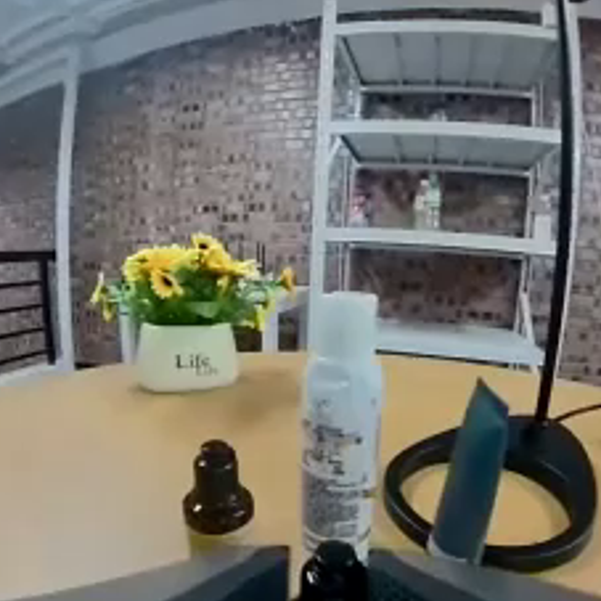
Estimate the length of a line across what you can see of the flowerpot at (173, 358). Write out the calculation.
Real size ≈ 12.3 cm
Edge pixels: (136, 358), (236, 358)
Size in pixels = 236 - 136 = 100 px
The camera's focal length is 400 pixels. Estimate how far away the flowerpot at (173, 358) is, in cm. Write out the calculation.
Depth = focal length · real size / size in pixels = 400 · 12.3 / 100 = 49.2 cm
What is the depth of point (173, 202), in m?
2.510
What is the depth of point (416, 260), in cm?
216.3
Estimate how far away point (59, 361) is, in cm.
287.4
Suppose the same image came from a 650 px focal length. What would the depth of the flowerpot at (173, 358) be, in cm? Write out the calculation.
Depth = focal length · real size / size in pixels = 650 · 12.3 / 100 = 80.0 cm
